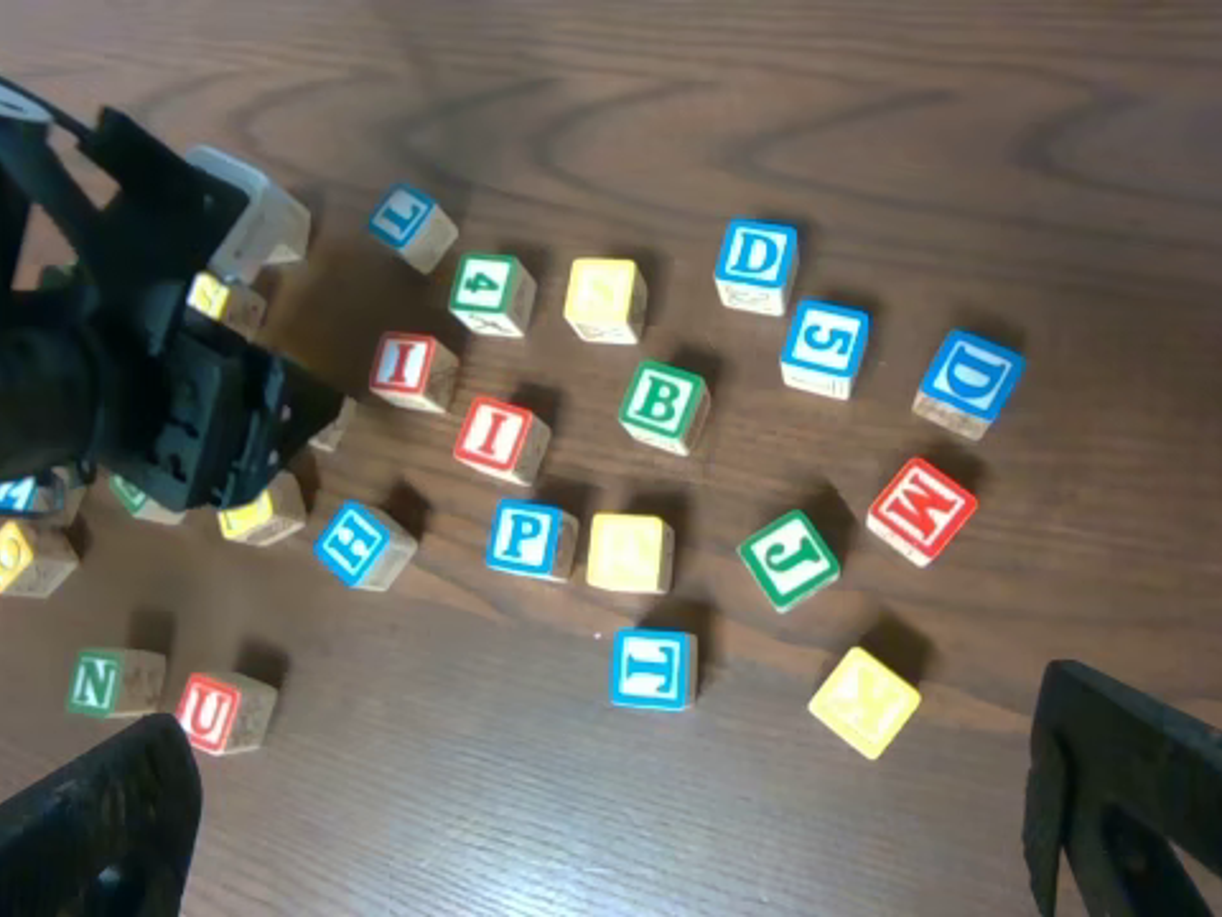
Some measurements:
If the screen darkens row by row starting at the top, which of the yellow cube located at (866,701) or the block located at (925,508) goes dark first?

the block

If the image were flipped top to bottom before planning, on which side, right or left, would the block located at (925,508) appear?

right

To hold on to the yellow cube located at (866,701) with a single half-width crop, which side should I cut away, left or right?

left

